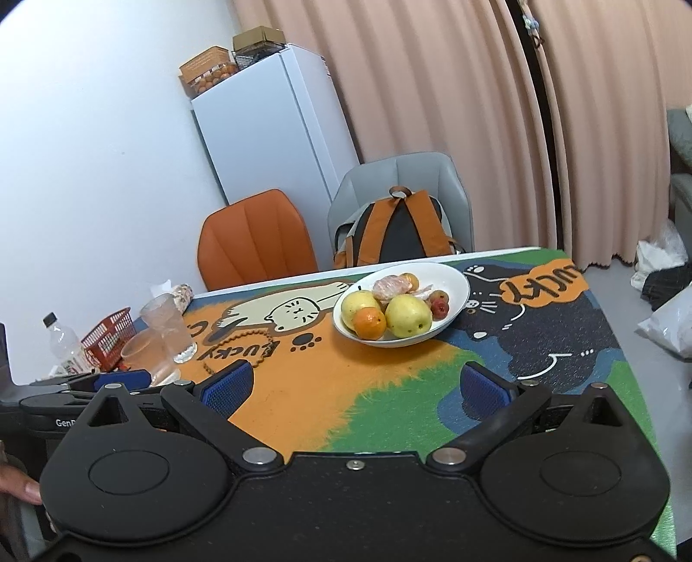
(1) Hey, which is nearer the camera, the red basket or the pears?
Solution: The pears
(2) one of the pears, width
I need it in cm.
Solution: 5.6 cm
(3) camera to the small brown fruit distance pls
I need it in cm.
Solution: 50.5 cm
